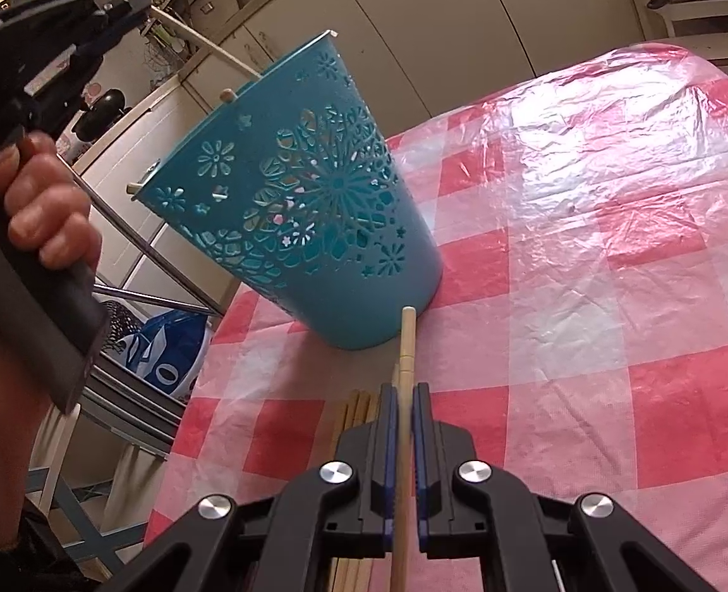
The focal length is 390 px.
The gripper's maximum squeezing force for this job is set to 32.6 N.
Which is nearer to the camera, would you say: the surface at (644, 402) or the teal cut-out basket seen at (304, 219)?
The surface at (644, 402).

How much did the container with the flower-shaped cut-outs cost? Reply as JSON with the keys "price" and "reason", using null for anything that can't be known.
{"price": null, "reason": "The photo can't show what the container cost."}

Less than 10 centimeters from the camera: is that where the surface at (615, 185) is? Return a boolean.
False

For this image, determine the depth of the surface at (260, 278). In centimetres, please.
Around 19.7 centimeters.

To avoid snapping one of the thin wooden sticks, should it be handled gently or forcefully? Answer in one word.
Gently

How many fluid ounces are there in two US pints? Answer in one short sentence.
Two US pints make 32 US fluid ounces.

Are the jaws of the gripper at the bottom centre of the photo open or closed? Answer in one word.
Closed

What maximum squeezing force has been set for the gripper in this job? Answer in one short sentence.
The maximum squeezing force is set to 32.6 N.

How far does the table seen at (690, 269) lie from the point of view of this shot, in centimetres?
Around 13.9 centimeters.

